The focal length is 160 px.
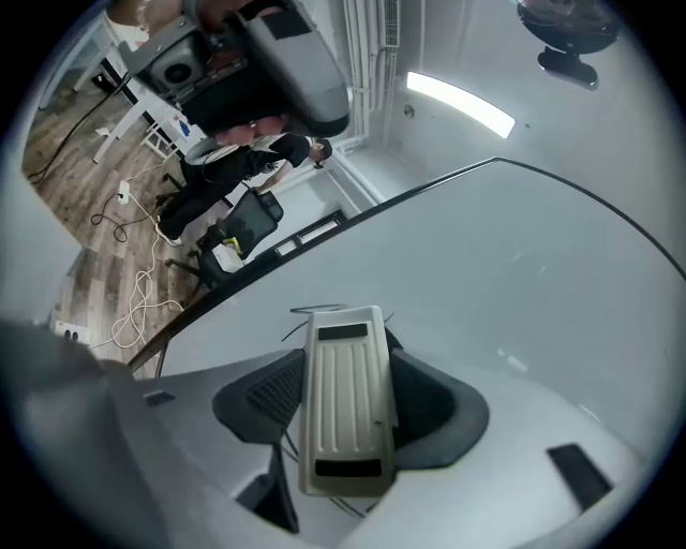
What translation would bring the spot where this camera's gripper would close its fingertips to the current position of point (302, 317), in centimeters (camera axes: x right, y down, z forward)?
(-3.7, -0.8, 5.5)

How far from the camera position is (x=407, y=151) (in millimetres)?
2289

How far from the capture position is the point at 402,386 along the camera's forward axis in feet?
0.239

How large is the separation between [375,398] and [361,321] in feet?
0.153

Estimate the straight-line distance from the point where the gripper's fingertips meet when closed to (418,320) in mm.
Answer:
69

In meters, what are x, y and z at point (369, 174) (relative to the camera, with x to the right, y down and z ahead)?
(0.370, -1.575, 2.321)

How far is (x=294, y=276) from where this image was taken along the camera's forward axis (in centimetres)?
21.3

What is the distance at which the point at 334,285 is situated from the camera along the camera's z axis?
176 mm

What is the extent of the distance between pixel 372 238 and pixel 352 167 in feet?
7.128

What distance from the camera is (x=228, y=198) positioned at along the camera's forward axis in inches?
95.25

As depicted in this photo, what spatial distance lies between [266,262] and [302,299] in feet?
0.374

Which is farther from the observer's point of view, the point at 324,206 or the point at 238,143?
the point at 324,206

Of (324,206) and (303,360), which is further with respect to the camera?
(324,206)

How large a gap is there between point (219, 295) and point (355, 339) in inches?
10.49

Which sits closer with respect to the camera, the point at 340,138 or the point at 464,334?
the point at 464,334

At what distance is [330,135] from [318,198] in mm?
2664

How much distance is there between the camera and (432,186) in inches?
9.92

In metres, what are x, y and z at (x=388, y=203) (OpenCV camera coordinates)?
(0.071, -0.118, 0.253)

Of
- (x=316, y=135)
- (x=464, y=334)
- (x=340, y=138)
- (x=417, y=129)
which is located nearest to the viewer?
(x=316, y=135)

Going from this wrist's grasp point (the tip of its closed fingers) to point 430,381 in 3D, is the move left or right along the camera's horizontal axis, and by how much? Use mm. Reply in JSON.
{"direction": "right", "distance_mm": 42}

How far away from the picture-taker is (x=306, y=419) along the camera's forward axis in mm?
72

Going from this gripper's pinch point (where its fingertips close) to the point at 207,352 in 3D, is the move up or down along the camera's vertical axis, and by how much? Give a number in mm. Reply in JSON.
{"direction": "down", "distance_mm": 57}

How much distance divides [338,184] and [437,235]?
2725 millimetres

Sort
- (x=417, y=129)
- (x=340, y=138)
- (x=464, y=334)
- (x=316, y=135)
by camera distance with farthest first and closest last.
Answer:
(x=340, y=138), (x=417, y=129), (x=464, y=334), (x=316, y=135)

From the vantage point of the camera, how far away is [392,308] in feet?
0.445

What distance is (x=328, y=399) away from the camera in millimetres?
78

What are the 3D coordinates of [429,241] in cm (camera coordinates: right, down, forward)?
(9.5, -3.6, 17.1)
